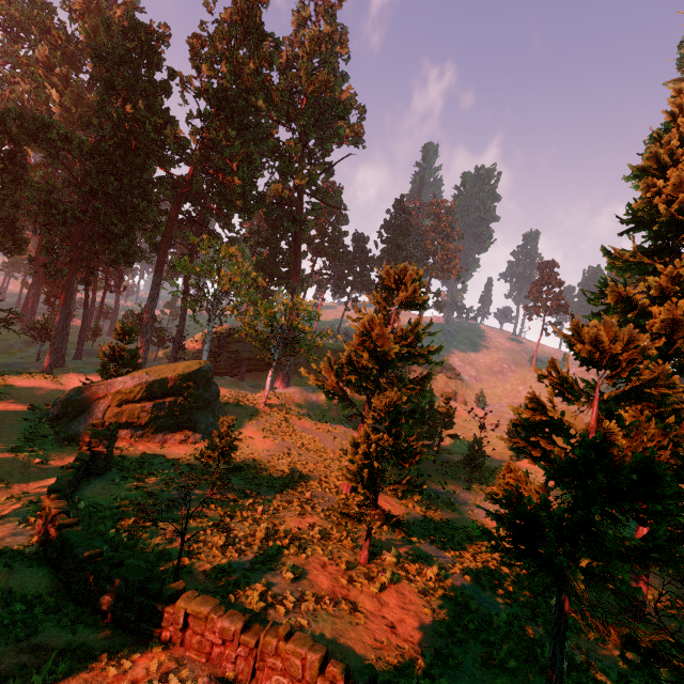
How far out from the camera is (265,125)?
42.4 metres

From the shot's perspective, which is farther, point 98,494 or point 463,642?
point 98,494

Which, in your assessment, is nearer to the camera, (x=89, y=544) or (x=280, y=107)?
(x=89, y=544)

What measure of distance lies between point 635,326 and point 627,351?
1301 cm

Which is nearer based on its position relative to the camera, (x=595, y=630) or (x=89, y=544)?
(x=595, y=630)

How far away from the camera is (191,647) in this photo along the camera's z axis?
7.18 m

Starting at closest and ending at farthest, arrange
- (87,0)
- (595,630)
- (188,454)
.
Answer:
(595,630), (188,454), (87,0)

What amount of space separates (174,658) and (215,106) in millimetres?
42181

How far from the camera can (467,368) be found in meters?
76.1

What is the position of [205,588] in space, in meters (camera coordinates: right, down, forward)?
(-3.82, 6.91, 9.59)

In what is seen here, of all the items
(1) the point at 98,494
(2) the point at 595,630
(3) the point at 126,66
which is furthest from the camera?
(3) the point at 126,66

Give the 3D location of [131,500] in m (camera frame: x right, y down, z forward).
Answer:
(-8.33, 6.29, 13.56)

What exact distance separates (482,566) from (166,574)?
12.3 meters

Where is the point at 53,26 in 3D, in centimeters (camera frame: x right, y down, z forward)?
(-4553, -4992, 5406)

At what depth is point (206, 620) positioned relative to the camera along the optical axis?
7.19 metres

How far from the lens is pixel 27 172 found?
3406 centimetres

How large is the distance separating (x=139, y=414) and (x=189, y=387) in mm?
3088

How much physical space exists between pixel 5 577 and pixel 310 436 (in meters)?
18.9

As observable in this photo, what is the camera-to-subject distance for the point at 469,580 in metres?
12.7

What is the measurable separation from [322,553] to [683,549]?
2425cm

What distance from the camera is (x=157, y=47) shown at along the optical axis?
3528cm

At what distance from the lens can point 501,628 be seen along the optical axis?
10086mm

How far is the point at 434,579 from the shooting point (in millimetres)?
12117
